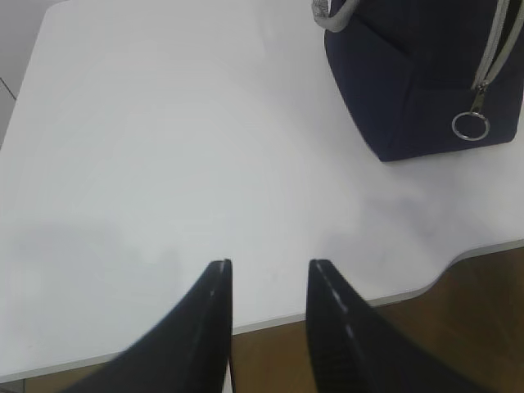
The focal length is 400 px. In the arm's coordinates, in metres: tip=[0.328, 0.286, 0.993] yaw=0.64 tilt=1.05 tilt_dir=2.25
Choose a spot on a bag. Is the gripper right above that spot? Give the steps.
Bag: pixel (419, 100)
Going straight down, the gripper lands: below the picture
Gap right in the picture ≈ 0.121 m
Gap up in the picture ≈ 0.220 m
Picture right, in the arm's axes = (cos(yaw), sin(yaw)) = (cos(0.64), sin(0.64)) = (0.802, 0.597)
Picture up, in the arm's axes = (-sin(yaw), cos(yaw)) = (-0.597, 0.802)
Move = gap right × picture right + gap up × picture up = 0.121 × (0.802, 0.597) + 0.220 × (-0.597, 0.802) = (-0.034, 0.249) m
Goal = tip + move = (0.328, 0.286) + (-0.034, 0.249) = (0.294, 0.535) m
Length of the move = √((-0.034)² + 0.249²) = 0.251 m
Lined up (within 0.02 m)? 0.251 ≥ 0.02, so no
